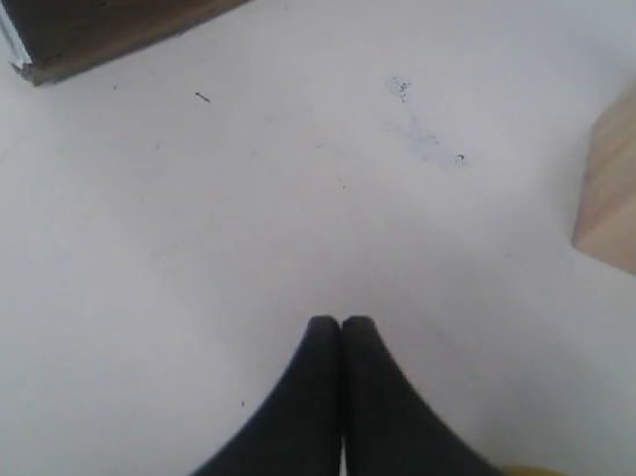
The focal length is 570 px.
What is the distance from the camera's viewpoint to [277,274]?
166 mm

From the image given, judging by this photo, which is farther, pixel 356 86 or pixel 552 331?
pixel 356 86

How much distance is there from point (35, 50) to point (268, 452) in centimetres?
14.8

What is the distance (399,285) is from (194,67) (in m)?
0.10

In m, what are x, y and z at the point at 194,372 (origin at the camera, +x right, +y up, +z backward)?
(-0.032, -0.034, -0.151)

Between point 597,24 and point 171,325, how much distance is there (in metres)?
0.21

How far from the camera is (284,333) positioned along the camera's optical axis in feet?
0.52

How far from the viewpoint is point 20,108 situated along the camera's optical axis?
0.586 feet

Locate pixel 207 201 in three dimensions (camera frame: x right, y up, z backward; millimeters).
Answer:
(-33, 11, -173)

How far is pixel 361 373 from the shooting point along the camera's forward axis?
0.09 m

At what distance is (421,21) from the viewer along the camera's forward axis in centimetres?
22.4

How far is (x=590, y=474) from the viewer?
0.15m

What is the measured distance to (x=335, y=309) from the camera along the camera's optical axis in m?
0.16

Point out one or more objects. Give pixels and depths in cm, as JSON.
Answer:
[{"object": "box", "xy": [114, 6], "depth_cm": 17.8}]

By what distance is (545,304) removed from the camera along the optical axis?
6.89 inches

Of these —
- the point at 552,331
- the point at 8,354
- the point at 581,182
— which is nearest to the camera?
the point at 8,354

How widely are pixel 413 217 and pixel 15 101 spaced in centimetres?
12.9
